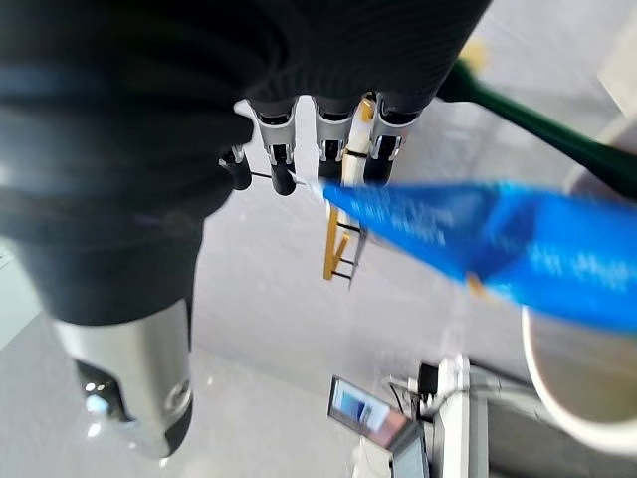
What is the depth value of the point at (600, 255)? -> ~11.0 cm
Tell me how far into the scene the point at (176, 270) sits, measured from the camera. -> ~10.7 cm
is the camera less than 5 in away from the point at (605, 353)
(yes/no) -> No
